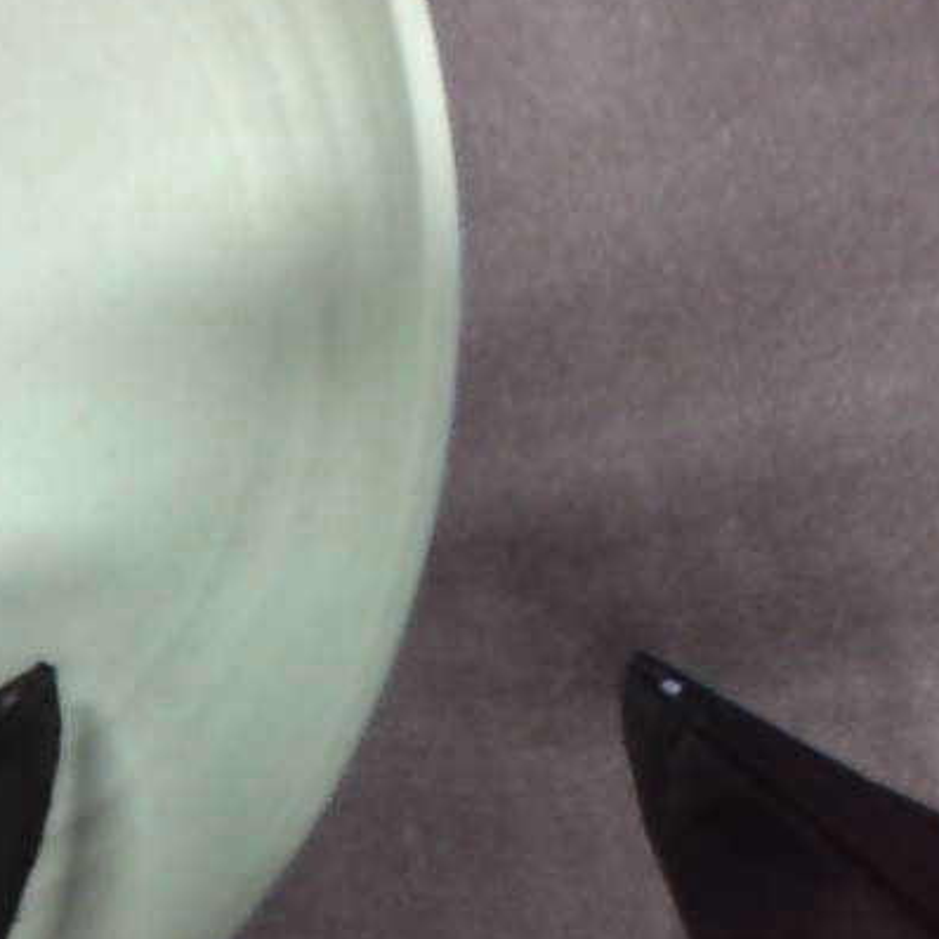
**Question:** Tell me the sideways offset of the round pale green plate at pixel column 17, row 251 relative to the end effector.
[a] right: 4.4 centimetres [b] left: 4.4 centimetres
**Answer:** [b] left: 4.4 centimetres

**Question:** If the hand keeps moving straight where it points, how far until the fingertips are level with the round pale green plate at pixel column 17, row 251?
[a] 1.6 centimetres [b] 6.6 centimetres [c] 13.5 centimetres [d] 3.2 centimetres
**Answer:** [d] 3.2 centimetres

